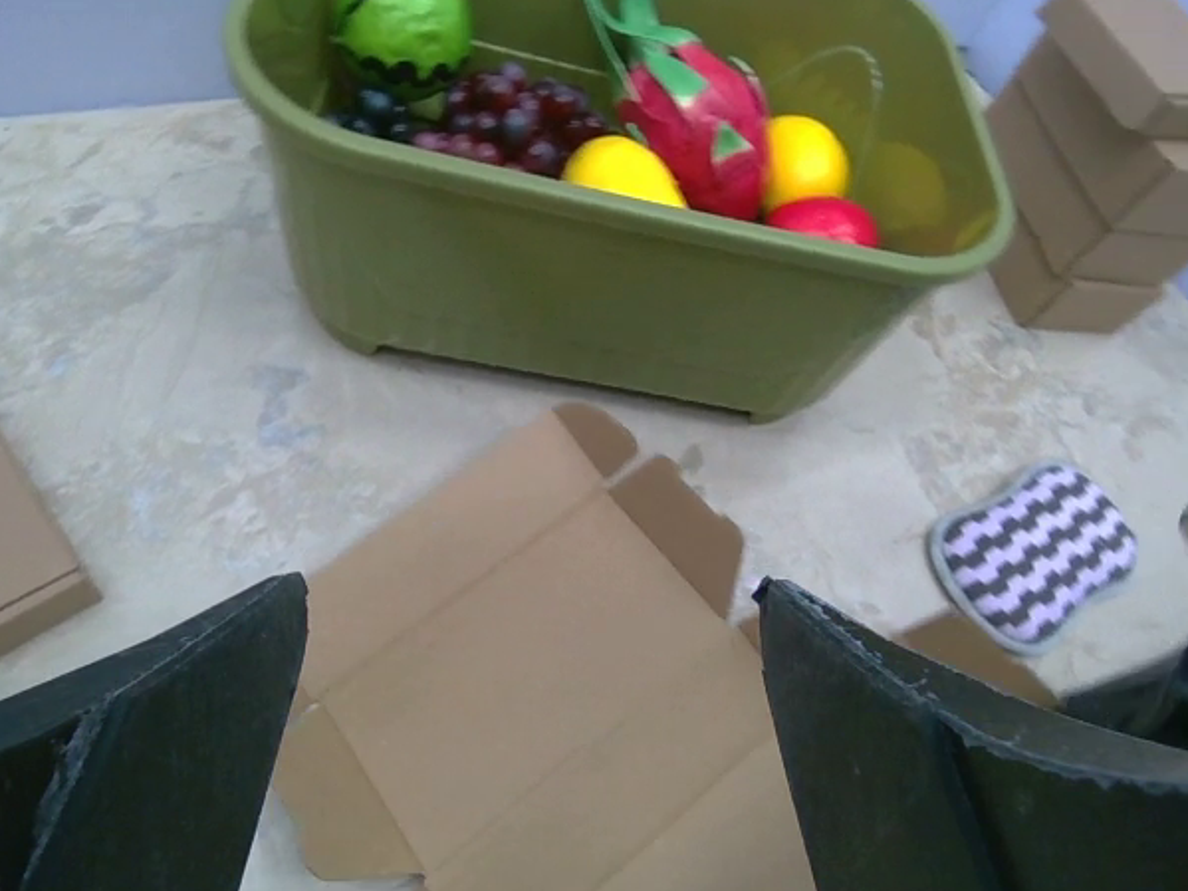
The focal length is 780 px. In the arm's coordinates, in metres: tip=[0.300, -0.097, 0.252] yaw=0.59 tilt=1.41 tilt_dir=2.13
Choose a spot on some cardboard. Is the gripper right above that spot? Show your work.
Cardboard: at (6, 576)
Going straight down, the gripper lands at: (449, 798)
Offset right in the image ≈ -0.194 m
Offset up in the image ≈ 0.076 m
Image right, in the arm's axes = (cos(yaw), sin(yaw)) = (cos(0.59), sin(0.59)) = (0.831, 0.556)
Image up, in the arm's axes = (-sin(yaw), cos(yaw)) = (-0.556, 0.831)
Move = offset right × image right + offset up × image up = -0.194 × (0.831, 0.556) + 0.076 × (-0.556, 0.831) = (-0.203, -0.045) m
Target = tip + move = (0.300, -0.097) + (-0.203, -0.045) = (0.097, -0.142) m
Length of the move = √((-0.203)² + (-0.045)²) = 0.208 m
Lined up (within 0.02 m)? 0.208 ≥ 0.02, so no
